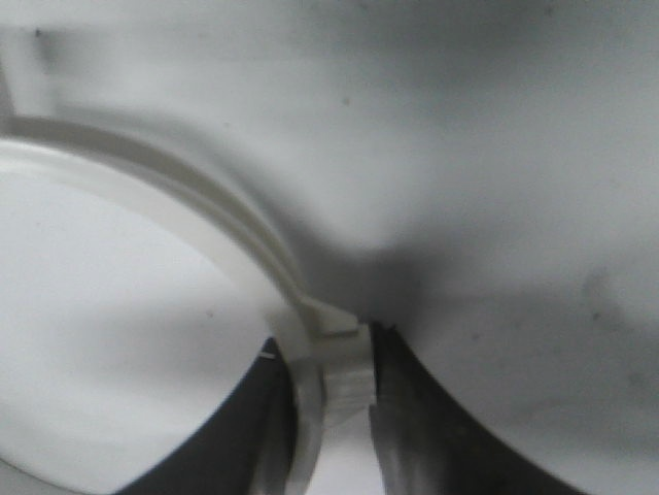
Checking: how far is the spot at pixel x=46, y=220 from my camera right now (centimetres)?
I'd estimate 12.2 centimetres.

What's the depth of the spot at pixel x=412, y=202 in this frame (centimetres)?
The camera is 11.2 centimetres from the spot at pixel x=412, y=202.

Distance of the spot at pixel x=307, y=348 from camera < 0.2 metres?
yes

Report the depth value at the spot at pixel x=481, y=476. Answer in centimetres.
That's 6.3 centimetres.

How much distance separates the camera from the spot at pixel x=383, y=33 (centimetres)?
Estimated at 10.1 centimetres.

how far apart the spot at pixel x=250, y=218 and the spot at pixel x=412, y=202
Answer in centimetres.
approx 3.6 centimetres

